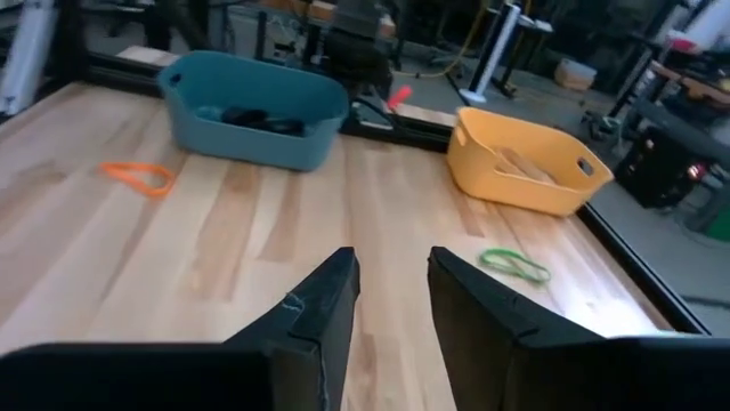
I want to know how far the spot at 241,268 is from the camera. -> ~314 mm.
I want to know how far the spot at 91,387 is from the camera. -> ~34 mm.
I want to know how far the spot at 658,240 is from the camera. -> ~2348 mm.
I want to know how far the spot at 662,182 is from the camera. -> ~2682 mm.
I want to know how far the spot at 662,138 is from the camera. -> ~2733 mm.
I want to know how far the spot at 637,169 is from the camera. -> ~2867 mm.
